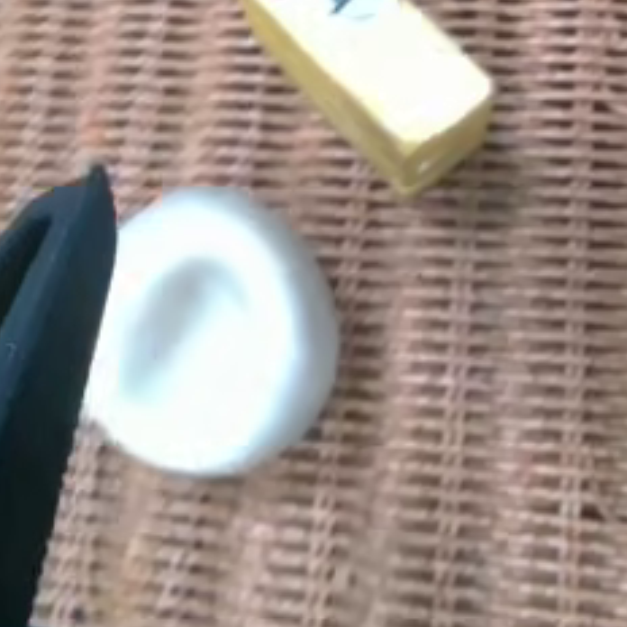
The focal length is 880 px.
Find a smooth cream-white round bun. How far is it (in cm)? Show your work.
Pixel: (212, 374)
Edge pixels: (191, 473), (249, 198)
Span in pixels = √((249 − 191)² + (473 − 198)²) = 281 px
Real span ≈ 6.1 cm
Distance from the camera = focal length × real span ÷ span in pixels = 880 × 6.1 ÷ 281 = 19.1 cm
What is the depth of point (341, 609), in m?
0.201
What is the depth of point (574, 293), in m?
0.216
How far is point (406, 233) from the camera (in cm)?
22.3
